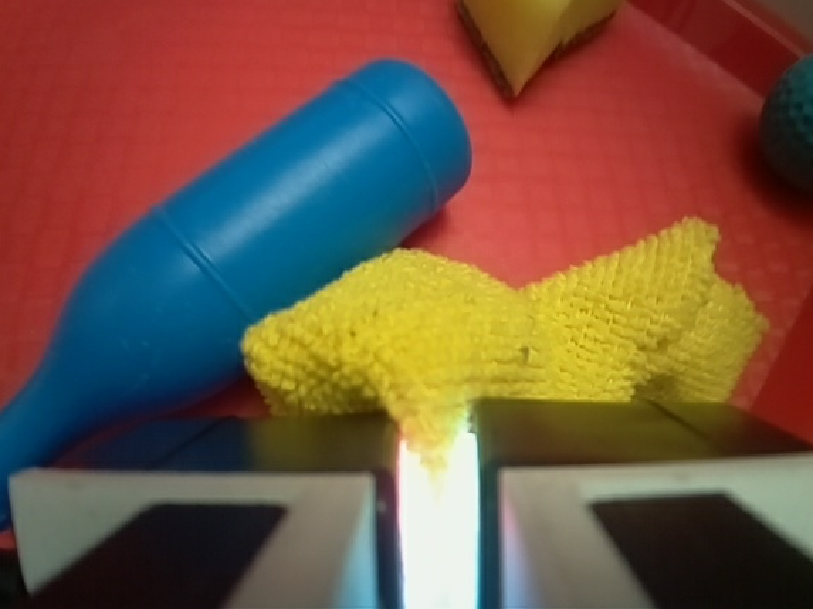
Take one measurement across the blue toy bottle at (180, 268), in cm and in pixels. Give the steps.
Actual span ≈ 2.6 cm
Edge pixels: (140, 220), (239, 339)
Span in the image = √((239 − 140)² + (339 − 220)²) = 155 px
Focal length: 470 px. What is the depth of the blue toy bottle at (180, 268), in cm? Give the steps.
Depth = focal length × actual span ÷ span in the image = 470 × 2.6 ÷ 155 = 7.9 cm
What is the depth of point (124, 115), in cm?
11.7
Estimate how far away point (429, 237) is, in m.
0.115
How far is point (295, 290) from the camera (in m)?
0.080
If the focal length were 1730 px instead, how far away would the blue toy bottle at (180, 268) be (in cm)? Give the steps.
Depth = focal length × actual span ÷ span in the image = 1730 × 2.6 ÷ 155 = 29.0 cm
